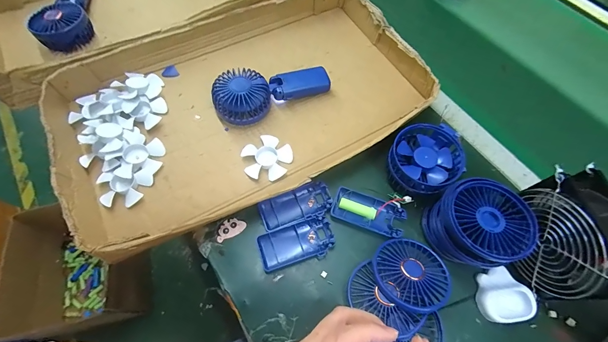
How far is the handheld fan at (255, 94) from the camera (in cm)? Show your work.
Endpoints: (211, 93), (329, 90)
Physical span: about 18.6 cm
Apparent span = sqrt((329 - 211)^2 + (93 - 90)^2) = 118 px
Focal length: about 290 px
Distance = focal length * physical span / apparent span = 290 * 18.6 / 118 = 45.7 cm
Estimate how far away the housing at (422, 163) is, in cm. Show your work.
Endpoints: (387, 159), (466, 159)
Physical span: about 10.7 cm
Apparent span = 466 - 387 = 79 px
Distance = focal length * physical span / apparent span = 290 * 10.7 / 79 = 39.3 cm
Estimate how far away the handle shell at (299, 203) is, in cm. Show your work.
Endpoints: (261, 219), (329, 193)
Physical span: about 9.6 cm
Apparent span = sqrt((329 - 261)^2 + (219 - 193)^2) = 73 px
Distance = focal length * physical span / apparent span = 290 * 9.6 / 73 = 38.1 cm
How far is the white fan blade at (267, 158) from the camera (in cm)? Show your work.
Endpoints: (241, 157), (293, 157)
Physical span: about 7.6 cm
Apparent span = 293 - 241 = 52 px
Distance = focal length * physical span / apparent span = 290 * 7.6 / 52 = 42.4 cm
